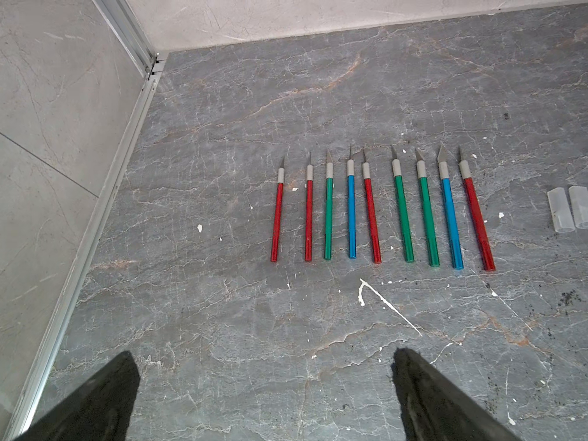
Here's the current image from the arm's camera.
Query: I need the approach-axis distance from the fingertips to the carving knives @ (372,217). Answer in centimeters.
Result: approx. 19.6 cm
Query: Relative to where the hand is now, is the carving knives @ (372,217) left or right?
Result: right
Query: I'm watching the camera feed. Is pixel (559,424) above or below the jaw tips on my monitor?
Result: below
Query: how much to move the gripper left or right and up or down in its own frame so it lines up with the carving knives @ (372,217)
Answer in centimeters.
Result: right: 11.7 cm; down: 3.7 cm
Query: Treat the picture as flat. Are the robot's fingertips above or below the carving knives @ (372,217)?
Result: below
